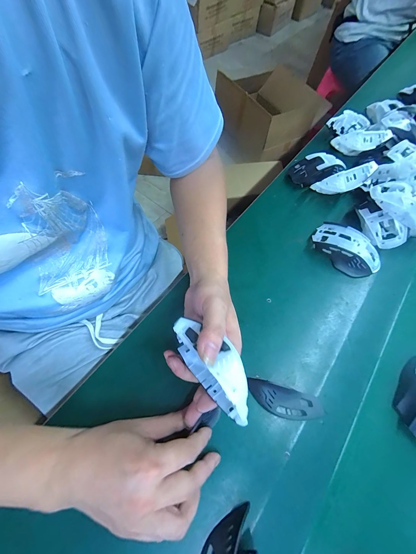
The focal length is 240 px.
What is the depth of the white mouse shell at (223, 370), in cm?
23.9
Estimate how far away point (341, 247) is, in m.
0.378
